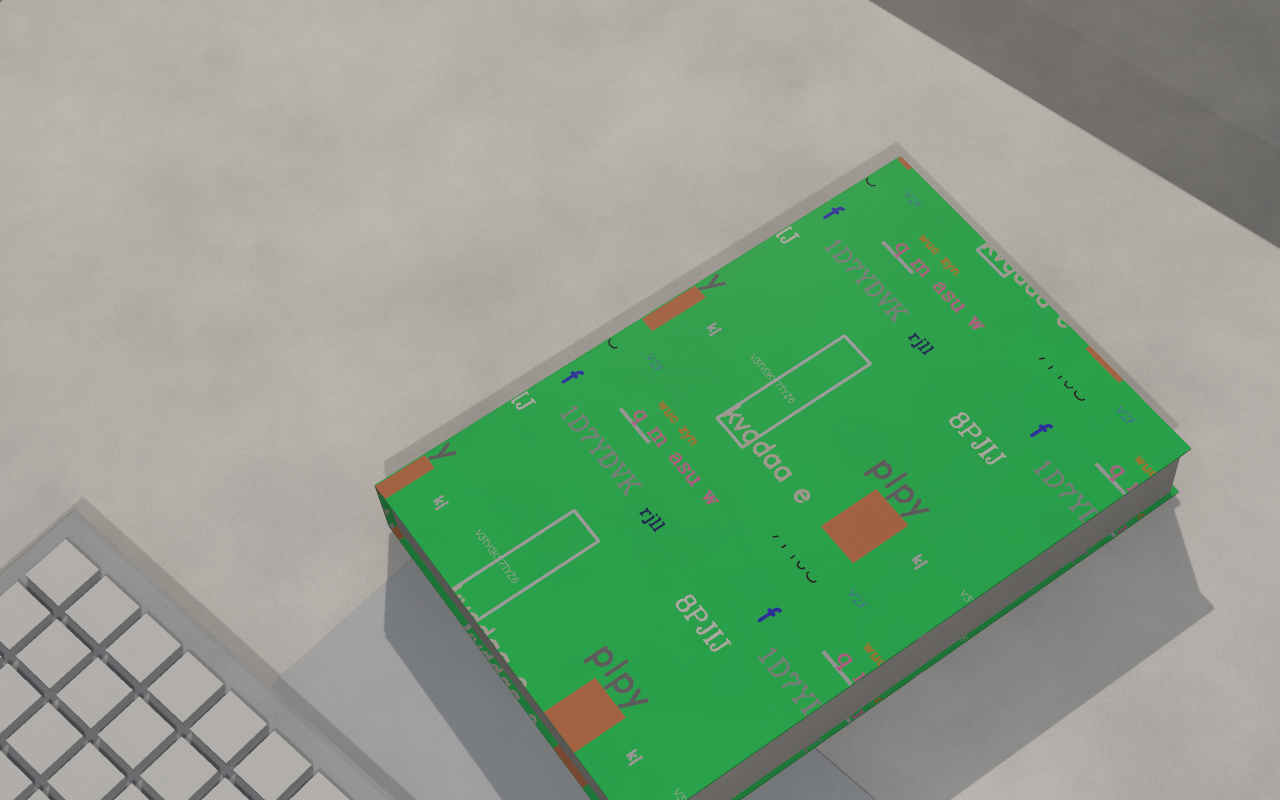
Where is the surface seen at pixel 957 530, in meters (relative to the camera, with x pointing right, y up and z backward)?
(0.092, -0.038, -0.653)

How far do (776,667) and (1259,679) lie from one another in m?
0.14

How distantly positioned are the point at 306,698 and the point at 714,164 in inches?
9.06

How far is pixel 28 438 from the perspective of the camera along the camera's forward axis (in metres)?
0.72

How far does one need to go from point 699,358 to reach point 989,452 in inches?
3.66

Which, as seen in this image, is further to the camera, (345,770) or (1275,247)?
(1275,247)

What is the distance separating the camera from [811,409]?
0.68 meters

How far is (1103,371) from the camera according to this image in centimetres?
67.7

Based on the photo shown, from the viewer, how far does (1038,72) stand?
5.716 ft

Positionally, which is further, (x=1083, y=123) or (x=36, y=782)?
(x=1083, y=123)

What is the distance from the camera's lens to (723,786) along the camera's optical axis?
631 mm

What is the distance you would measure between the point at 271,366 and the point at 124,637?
0.11 m

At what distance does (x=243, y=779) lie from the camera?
2.096 ft

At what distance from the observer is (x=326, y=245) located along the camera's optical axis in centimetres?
75.7

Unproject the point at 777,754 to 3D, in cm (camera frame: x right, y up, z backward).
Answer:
(3.9, -10.1, -63.9)

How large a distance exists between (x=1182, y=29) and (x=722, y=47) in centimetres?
105.6

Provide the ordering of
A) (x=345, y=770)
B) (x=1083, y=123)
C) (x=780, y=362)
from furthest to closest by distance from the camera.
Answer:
(x=1083, y=123) → (x=780, y=362) → (x=345, y=770)

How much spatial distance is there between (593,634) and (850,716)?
0.08 m

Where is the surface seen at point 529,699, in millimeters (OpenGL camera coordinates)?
(-32, -88, -656)

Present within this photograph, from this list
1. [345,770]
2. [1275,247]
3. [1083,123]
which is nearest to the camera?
[345,770]

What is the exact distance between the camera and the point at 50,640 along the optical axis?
66.6 cm

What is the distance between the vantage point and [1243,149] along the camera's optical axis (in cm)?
169.1

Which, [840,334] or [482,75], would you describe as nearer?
[840,334]
